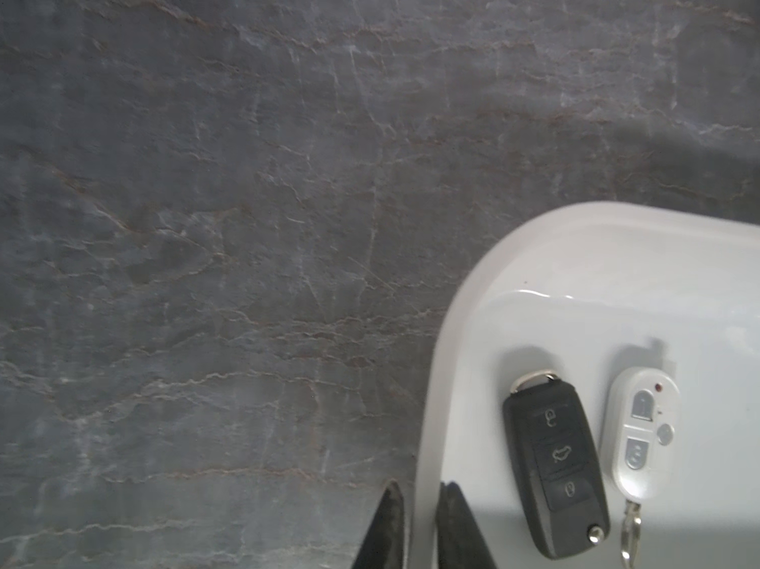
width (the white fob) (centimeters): 3.0
